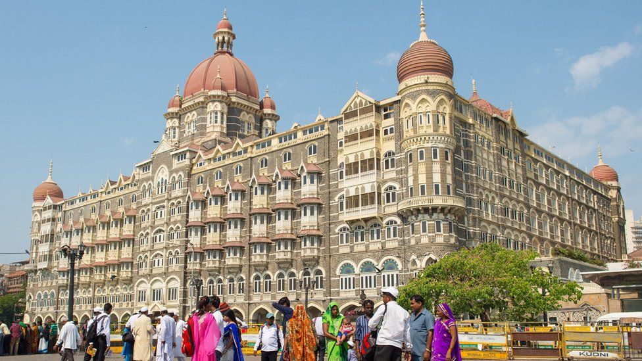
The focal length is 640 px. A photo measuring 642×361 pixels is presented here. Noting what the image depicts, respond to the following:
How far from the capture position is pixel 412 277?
43.9 meters

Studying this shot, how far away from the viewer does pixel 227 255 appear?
56.0 meters

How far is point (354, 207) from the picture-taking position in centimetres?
4794

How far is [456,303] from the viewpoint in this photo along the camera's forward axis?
3469 cm

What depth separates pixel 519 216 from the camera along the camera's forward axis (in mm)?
54406

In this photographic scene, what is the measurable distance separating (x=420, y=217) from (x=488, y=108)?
1500 centimetres

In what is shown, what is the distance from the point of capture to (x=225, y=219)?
188 ft

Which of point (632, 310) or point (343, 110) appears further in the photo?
point (343, 110)

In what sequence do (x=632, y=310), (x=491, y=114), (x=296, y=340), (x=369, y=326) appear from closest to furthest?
(x=369, y=326), (x=296, y=340), (x=632, y=310), (x=491, y=114)

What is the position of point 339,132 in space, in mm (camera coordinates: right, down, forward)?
(1441, -3826, 50812)

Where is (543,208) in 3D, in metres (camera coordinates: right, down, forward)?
(20.41, 2.60, 58.62)

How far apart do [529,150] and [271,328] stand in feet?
164

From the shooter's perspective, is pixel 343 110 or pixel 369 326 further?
pixel 343 110

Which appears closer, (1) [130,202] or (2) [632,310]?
(2) [632,310]

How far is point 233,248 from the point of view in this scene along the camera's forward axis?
2201 inches

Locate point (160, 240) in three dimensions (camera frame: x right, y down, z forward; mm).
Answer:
(-16089, 6079, 64062)

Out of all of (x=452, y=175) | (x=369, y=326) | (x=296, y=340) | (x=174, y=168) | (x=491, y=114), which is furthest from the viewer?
(x=174, y=168)

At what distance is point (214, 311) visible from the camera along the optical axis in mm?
11812

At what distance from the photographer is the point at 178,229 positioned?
61.9 metres

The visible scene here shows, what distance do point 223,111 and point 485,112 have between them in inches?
1105

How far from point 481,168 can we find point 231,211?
21893mm

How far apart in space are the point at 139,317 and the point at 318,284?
114 feet

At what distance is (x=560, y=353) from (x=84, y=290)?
64.2m
